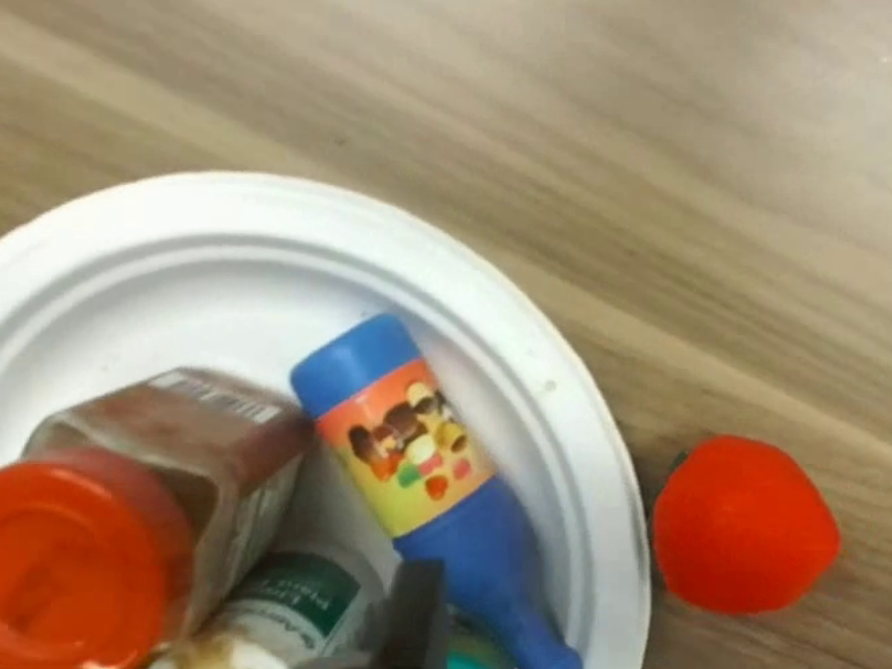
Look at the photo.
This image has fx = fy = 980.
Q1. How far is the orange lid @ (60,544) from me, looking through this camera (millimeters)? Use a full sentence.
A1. The distance from the camera to the orange lid @ (60,544) is 175 millimeters.

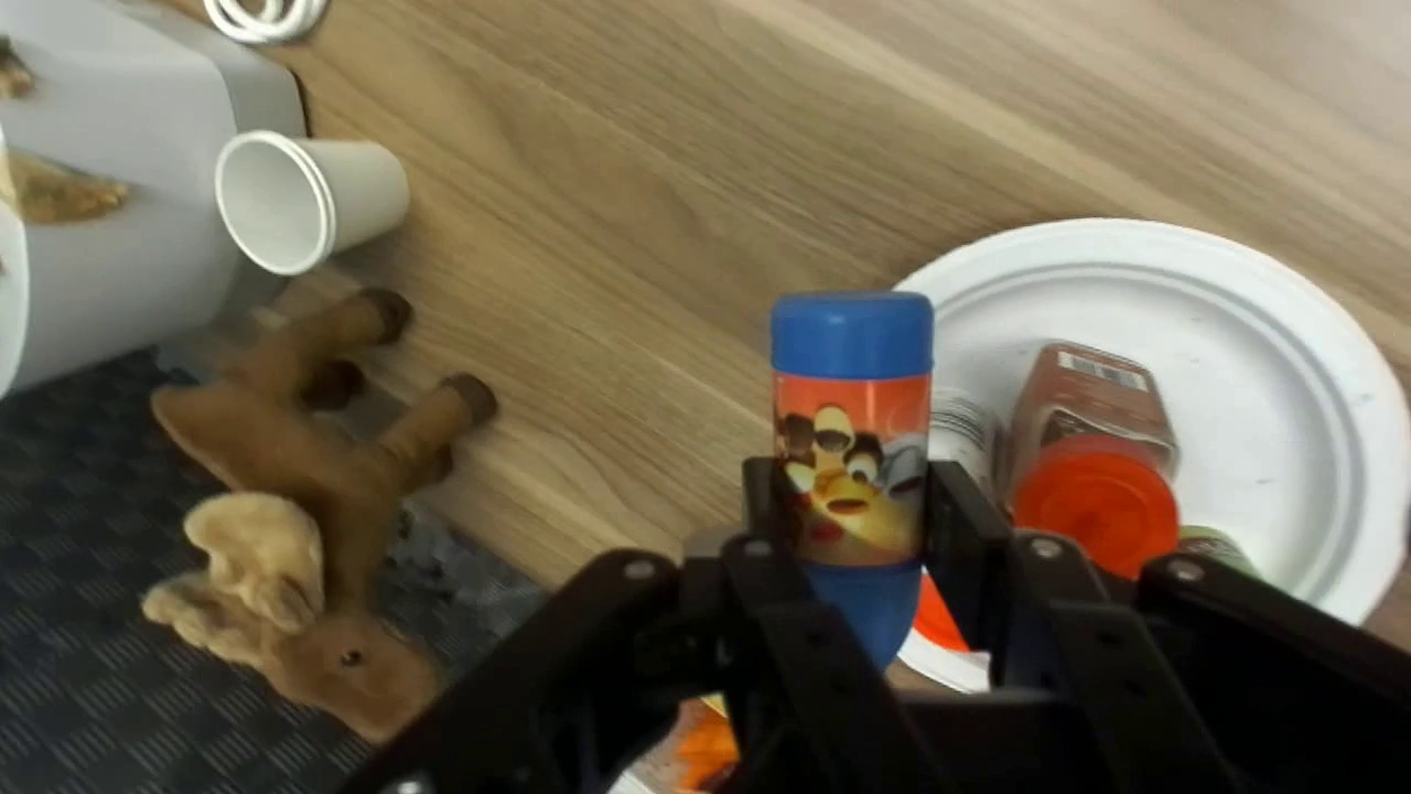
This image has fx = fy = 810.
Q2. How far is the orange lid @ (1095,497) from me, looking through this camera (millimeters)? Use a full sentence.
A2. The distance from the camera to the orange lid @ (1095,497) is 230 millimeters.

